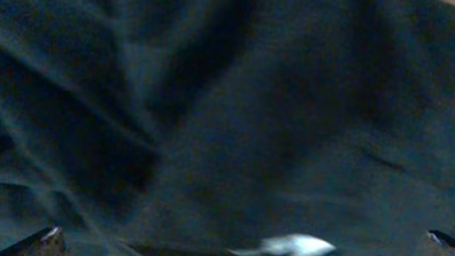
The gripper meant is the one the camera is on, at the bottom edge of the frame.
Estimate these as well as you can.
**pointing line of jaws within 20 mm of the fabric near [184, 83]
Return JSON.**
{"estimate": false}

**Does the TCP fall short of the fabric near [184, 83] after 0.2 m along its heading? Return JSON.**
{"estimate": false}

